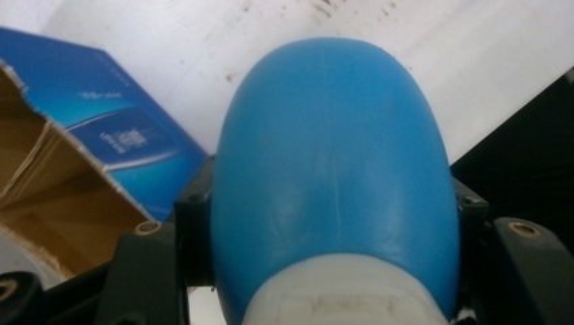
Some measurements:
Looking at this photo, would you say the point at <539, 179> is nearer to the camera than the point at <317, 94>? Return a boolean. false
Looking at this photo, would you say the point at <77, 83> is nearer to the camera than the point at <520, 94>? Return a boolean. true
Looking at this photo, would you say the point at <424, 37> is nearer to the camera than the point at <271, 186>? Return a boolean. false
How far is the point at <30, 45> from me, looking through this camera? 9.2 inches
